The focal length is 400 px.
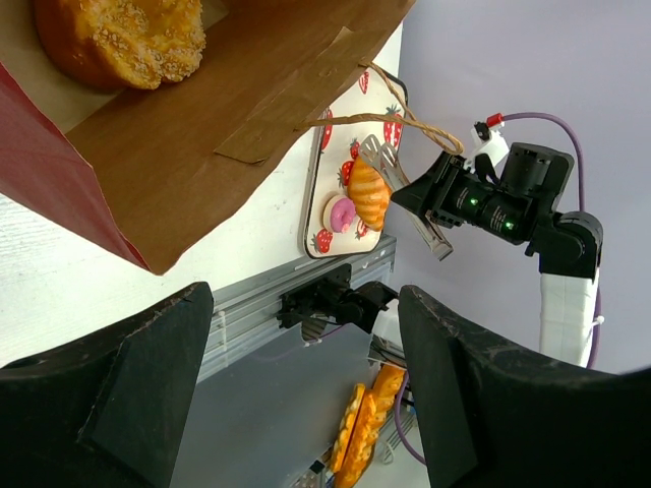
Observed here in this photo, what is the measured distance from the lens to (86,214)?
0.614 ft

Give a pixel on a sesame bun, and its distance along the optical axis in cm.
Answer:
[122, 41], 30.8 cm

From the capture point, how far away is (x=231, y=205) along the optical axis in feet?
0.689

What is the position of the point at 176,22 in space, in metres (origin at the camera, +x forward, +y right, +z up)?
(0.341, -0.122, 0.194)

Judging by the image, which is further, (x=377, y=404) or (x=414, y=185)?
(x=377, y=404)

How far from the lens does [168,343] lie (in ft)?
0.349

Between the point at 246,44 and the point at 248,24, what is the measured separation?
0.154ft

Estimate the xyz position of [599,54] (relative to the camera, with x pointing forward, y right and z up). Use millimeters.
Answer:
(641, 456, 314)

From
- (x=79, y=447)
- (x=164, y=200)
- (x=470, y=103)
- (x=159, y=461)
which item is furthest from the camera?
(x=470, y=103)

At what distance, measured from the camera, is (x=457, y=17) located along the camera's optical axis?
754 millimetres

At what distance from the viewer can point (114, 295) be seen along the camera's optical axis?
0.450m

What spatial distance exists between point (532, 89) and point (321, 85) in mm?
618

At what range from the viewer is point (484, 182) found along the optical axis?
21.13 inches

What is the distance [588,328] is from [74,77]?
61.0 centimetres

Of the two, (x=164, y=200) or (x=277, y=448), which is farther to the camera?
(x=277, y=448)

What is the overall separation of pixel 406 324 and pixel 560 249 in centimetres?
41.0

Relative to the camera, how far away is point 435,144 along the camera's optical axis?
0.845m

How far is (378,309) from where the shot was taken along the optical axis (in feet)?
2.189
